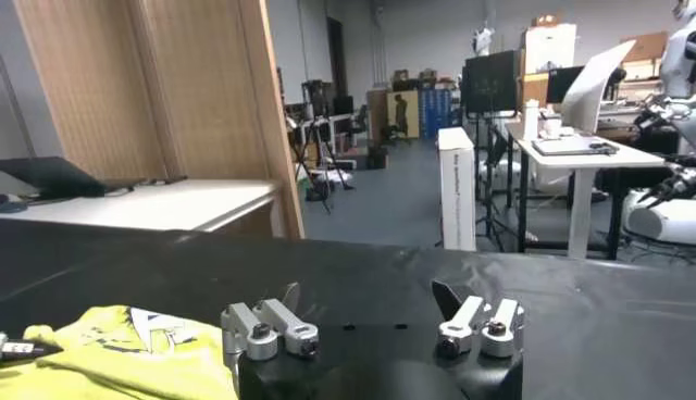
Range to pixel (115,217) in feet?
4 ft.
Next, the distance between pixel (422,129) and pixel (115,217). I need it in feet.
20 ft.
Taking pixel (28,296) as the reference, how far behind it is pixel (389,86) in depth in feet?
20 ft.
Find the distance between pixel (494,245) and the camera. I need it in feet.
8 ft.
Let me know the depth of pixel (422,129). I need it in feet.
22 ft.
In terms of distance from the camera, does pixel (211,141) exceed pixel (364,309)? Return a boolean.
True
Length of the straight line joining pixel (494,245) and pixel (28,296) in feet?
8 ft.
